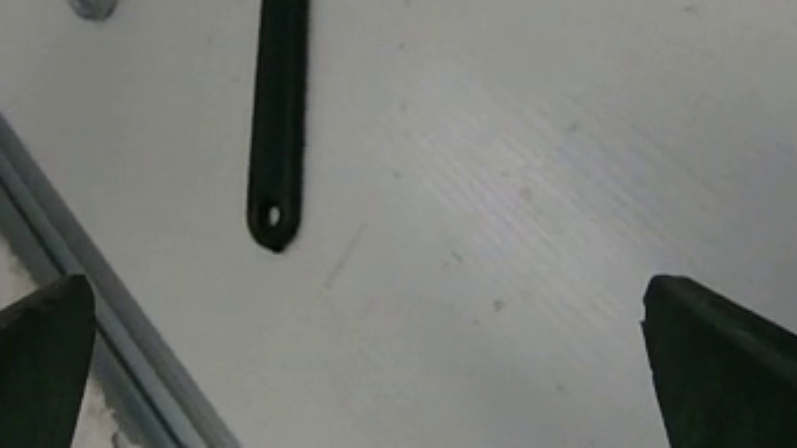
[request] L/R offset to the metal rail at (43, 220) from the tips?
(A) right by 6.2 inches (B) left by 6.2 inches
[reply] (B)
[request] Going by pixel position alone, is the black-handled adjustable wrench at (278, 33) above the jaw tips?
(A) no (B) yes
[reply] (B)
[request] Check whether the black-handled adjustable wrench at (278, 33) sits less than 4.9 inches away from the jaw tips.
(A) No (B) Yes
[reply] (A)
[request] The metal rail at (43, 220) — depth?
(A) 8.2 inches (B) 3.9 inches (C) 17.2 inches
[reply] (C)
